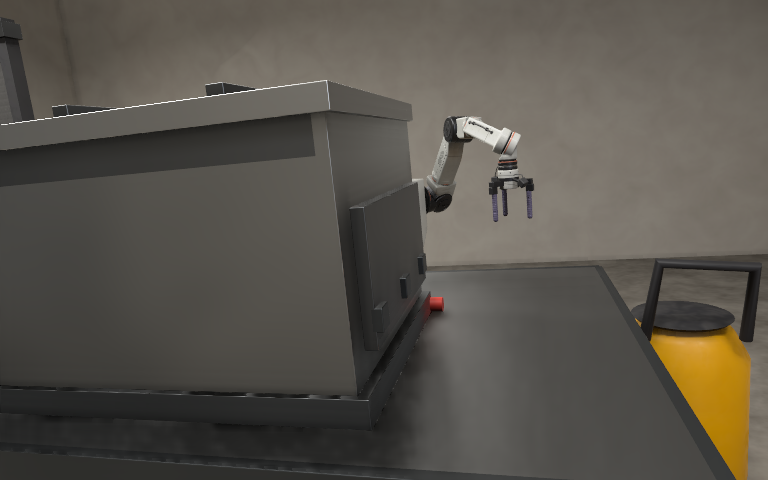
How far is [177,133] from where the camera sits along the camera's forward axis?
77.7 centimetres

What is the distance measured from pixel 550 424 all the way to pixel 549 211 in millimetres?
4564

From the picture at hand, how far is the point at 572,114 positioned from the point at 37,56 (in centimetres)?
563.0

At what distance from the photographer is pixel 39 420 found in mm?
924

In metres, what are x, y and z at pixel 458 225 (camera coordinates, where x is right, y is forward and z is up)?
(0.759, 5.318, 0.148)

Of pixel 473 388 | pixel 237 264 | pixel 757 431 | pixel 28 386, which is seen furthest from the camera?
pixel 757 431

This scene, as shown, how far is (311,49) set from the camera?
17.527ft

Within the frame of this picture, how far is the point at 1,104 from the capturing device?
3595 mm

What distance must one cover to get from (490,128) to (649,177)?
12.021ft

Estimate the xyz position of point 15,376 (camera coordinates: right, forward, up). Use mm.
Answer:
(-673, 954, -249)

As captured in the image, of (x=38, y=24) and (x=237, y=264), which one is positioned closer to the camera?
(x=237, y=264)

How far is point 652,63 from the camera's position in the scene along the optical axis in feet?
15.144

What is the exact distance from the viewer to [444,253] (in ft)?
17.751

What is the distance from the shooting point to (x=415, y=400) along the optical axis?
2.829 feet

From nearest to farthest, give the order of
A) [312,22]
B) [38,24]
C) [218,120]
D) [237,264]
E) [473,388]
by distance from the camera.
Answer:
[218,120] < [237,264] < [473,388] < [312,22] < [38,24]

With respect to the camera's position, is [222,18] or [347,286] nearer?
[347,286]

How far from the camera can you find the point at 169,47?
18.785 ft

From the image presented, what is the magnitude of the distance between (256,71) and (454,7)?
2.144 meters

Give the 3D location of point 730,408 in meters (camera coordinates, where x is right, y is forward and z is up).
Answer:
(0.985, 1.484, -0.479)

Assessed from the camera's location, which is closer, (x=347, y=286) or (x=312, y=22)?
(x=347, y=286)

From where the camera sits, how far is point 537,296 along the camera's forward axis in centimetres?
134.7

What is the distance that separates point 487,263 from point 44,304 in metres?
4.713

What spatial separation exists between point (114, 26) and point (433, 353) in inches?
247.49
